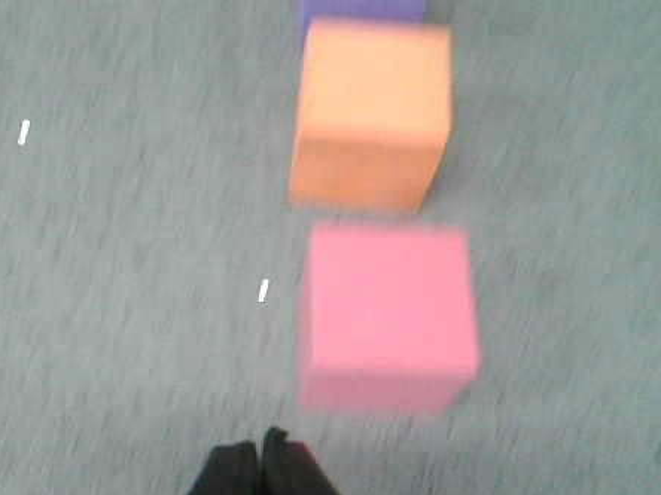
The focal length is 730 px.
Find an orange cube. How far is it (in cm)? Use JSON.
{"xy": [372, 125], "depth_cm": 29.3}
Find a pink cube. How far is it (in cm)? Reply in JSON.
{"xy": [390, 323], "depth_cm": 26.1}
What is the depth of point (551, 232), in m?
0.344
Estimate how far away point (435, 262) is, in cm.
27.0
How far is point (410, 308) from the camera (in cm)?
26.3
